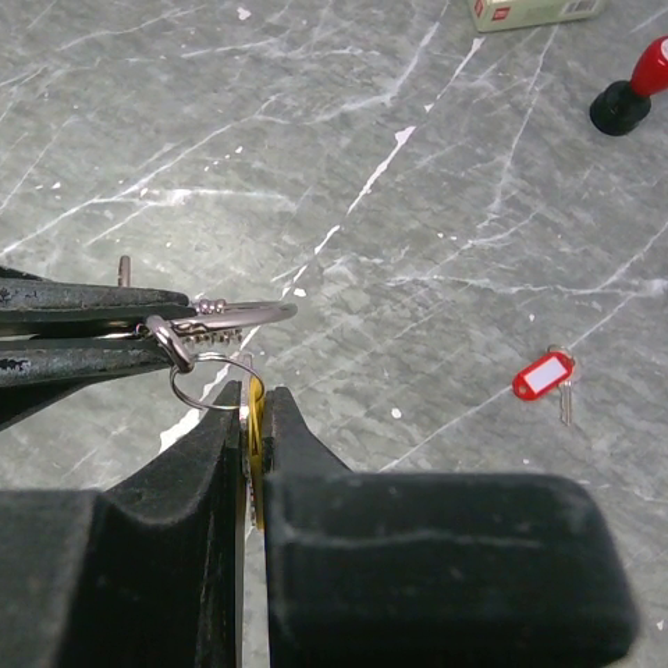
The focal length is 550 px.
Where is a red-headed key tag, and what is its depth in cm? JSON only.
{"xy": [549, 369], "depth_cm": 40.0}
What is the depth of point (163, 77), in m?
0.452
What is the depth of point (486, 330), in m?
0.410
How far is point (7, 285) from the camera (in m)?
0.104
